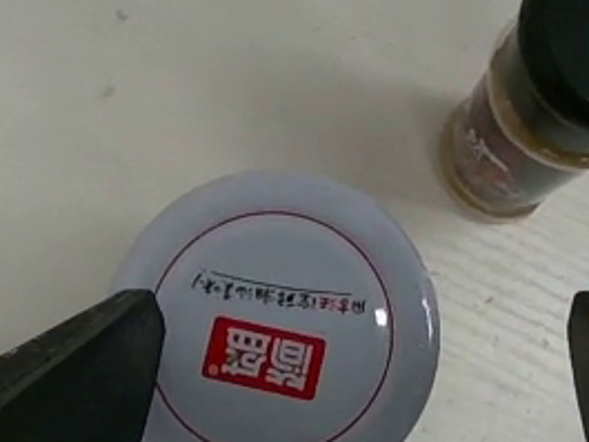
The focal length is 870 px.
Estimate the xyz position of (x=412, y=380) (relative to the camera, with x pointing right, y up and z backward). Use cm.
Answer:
(2.2, -2.9, -15.7)

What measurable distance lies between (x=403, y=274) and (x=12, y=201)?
5.58 inches

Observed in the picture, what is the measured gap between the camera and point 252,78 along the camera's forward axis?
266 millimetres

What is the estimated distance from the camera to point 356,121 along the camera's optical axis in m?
0.264

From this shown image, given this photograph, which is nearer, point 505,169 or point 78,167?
point 505,169

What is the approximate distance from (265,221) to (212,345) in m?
0.024

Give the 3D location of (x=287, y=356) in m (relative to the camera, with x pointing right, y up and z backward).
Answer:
(-0.001, -0.024, -0.156)

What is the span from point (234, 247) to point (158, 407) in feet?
0.103

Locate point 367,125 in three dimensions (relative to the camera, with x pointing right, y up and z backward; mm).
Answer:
(23, 29, -264)

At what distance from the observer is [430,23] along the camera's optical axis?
270 millimetres

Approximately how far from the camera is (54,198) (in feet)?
0.847

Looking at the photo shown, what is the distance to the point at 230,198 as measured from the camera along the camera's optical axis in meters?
0.163

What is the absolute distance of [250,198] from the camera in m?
0.162

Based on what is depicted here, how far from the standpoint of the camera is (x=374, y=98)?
26.6 cm

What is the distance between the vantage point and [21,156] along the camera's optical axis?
0.260 m

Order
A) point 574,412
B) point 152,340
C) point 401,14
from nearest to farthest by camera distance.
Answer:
point 152,340
point 574,412
point 401,14

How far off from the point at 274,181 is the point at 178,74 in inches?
4.44

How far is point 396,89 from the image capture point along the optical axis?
266 millimetres

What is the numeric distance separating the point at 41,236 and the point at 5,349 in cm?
3.3

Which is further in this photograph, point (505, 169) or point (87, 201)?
point (87, 201)

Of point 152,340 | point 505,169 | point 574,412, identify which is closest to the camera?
point 152,340

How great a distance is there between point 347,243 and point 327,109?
0.367 feet

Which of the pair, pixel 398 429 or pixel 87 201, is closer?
pixel 398 429
